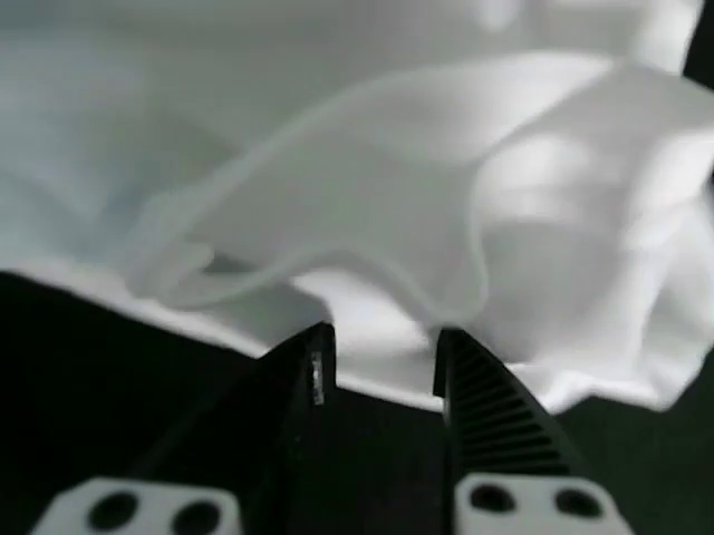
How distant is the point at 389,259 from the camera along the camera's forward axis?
0.126 m

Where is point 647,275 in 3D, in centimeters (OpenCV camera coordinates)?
(7.0, 0.4, 12.1)

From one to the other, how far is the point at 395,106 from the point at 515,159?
3.0 cm

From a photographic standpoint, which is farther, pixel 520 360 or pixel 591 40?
pixel 520 360

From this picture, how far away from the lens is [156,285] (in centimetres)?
13.2

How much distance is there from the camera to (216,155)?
11.9 centimetres

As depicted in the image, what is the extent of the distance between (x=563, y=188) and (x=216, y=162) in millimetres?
81

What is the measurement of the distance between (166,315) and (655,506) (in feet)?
0.527

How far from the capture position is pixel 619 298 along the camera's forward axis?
0.407 feet

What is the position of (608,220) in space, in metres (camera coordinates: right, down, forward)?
(0.059, -0.009, 0.118)

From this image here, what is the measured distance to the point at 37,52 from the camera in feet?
0.372

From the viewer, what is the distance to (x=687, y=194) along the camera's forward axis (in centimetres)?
11.4

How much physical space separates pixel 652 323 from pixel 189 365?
0.406 ft

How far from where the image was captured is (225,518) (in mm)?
72

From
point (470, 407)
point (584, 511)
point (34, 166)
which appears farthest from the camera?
point (34, 166)

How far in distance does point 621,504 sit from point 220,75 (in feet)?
0.562

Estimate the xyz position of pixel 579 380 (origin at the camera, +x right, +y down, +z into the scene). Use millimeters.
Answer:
(60, 31, 133)

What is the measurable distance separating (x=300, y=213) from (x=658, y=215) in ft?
0.271

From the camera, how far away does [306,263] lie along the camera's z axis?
5.02 inches

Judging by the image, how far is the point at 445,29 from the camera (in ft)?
0.348

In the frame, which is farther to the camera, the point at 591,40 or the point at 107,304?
the point at 107,304

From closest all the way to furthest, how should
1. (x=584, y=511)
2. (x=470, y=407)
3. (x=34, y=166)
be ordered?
(x=584, y=511)
(x=470, y=407)
(x=34, y=166)
